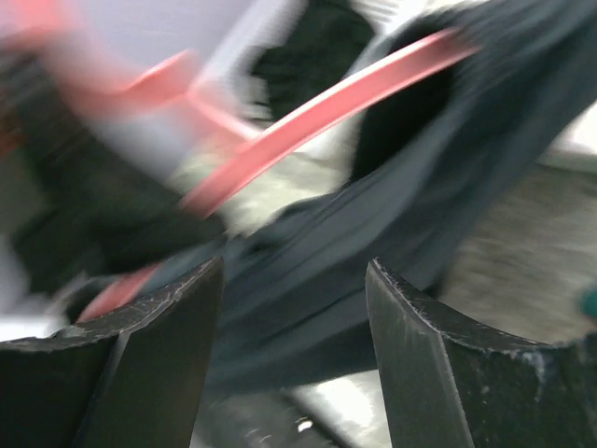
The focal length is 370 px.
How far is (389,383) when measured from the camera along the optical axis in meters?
0.11

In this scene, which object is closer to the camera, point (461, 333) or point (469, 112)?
point (461, 333)

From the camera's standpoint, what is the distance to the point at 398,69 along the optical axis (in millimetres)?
169

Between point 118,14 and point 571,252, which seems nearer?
point 571,252

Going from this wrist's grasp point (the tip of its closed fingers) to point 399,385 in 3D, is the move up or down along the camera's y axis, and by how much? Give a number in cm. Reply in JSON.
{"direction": "down", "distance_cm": 2.5}

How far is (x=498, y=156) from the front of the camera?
198 mm

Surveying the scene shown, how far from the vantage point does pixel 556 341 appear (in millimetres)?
412

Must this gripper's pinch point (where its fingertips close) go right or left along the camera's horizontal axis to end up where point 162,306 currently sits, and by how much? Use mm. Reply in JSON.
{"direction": "left", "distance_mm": 31}

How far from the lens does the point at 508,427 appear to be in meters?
0.05

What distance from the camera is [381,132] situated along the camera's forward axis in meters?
0.20

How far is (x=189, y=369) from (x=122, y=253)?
3.73 inches

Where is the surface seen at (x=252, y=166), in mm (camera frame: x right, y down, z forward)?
(-27, -28, 186)

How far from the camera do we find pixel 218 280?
0.464 feet

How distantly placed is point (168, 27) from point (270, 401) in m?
0.62

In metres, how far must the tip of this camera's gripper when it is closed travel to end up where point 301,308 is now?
0.08

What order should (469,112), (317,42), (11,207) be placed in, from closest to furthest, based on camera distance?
(11,207) → (469,112) → (317,42)

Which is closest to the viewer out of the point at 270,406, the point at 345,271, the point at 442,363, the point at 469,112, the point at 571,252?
the point at 442,363

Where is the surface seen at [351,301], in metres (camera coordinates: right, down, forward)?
(0.028, 0.048, 0.225)

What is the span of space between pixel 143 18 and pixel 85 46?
0.10 metres

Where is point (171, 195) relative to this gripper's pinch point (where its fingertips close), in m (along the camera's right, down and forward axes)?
(-0.059, -0.031, 0.026)

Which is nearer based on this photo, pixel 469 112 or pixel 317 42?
pixel 469 112

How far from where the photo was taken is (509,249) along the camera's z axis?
18.21 inches

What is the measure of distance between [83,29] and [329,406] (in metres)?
0.63

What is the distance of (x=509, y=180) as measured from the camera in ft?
0.67

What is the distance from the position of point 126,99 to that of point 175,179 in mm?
43

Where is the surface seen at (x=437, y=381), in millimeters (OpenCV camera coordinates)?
(25, 30, 69)

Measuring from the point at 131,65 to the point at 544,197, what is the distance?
0.65 metres
